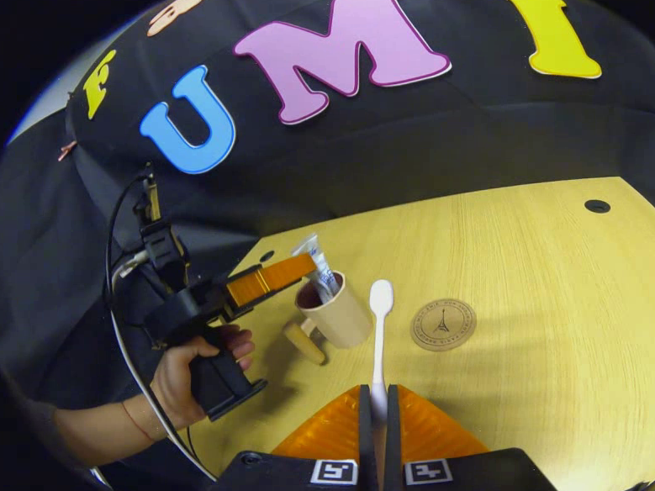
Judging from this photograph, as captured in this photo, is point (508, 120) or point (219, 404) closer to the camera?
point (219, 404)

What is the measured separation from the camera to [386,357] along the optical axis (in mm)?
314

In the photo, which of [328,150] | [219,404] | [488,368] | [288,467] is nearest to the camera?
[288,467]

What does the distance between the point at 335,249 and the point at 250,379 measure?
1.223ft

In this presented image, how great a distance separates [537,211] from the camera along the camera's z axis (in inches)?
15.44

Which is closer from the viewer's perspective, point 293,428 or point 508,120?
point 293,428

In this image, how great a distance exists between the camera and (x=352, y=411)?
0.330ft

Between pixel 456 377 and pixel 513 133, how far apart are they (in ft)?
1.711

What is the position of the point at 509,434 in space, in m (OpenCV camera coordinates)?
(0.161, 0.197, 0.148)

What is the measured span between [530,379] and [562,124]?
1.777 feet

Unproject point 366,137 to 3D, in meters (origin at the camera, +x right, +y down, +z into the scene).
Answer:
(0.075, -0.267, 0.543)

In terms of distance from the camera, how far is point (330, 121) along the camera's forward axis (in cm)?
53.2

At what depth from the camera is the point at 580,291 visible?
8.84 inches

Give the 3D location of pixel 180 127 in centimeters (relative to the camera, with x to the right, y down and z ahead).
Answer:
(-41.3, -37.1, 59.6)

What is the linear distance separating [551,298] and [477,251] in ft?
0.536

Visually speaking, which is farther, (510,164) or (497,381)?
(510,164)

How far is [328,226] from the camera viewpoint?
771 millimetres

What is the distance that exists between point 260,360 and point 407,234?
0.401 metres

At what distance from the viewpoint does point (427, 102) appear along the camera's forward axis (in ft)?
1.438

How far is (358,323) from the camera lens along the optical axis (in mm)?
344

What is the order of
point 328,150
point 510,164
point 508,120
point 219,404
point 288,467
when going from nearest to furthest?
point 288,467 < point 219,404 < point 508,120 < point 510,164 < point 328,150

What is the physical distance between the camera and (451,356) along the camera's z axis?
0.267m

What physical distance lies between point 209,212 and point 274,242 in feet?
0.835
